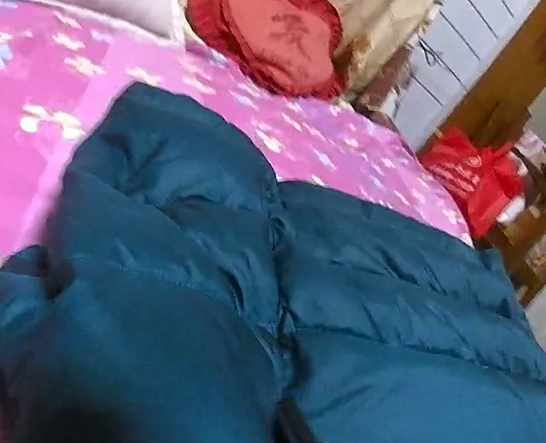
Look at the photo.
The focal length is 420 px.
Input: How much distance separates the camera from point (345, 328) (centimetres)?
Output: About 16.3 cm
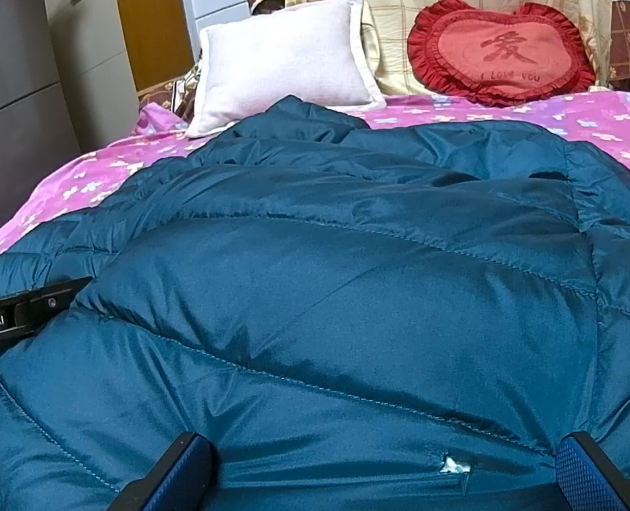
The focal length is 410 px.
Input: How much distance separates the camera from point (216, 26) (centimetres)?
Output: About 97.4 cm
